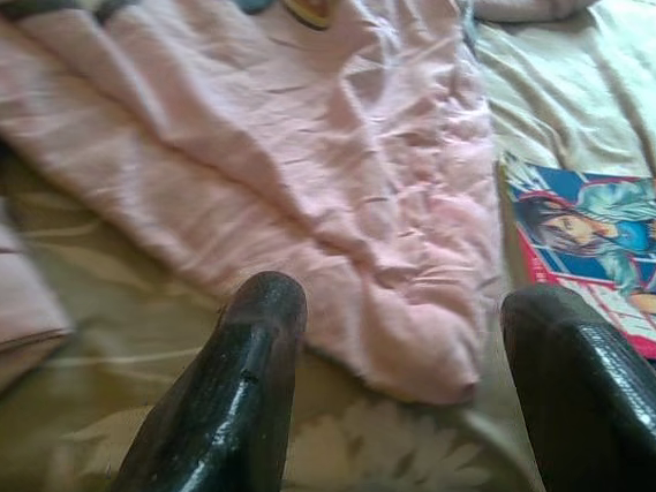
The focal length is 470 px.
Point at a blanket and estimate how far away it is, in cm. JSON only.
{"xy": [249, 144], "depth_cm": 24.0}
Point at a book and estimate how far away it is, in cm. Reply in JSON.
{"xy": [643, 247], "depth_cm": 29.3}
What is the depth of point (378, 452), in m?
0.220
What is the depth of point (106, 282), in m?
0.215
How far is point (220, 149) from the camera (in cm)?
23.8
